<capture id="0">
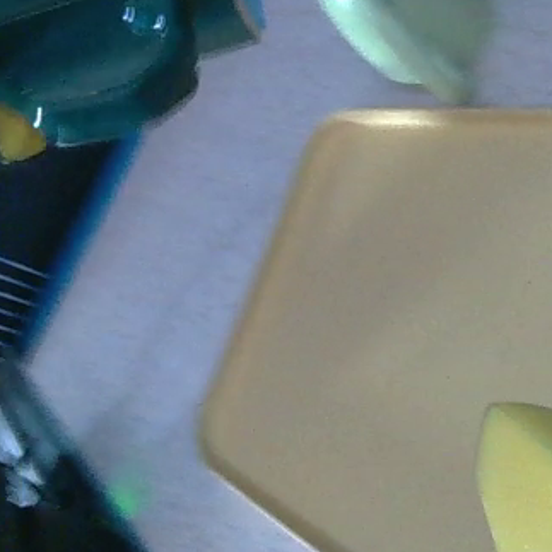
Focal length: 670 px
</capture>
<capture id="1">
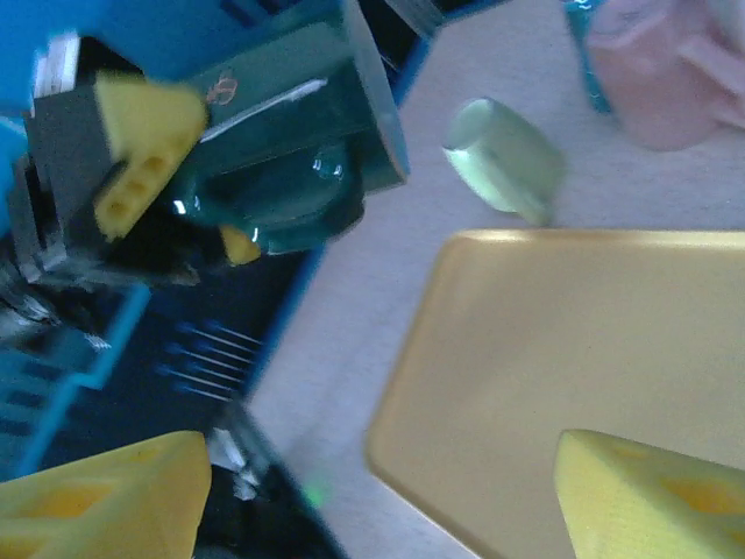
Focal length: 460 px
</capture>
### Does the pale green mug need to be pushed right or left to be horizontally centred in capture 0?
left

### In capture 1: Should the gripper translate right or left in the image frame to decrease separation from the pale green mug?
right

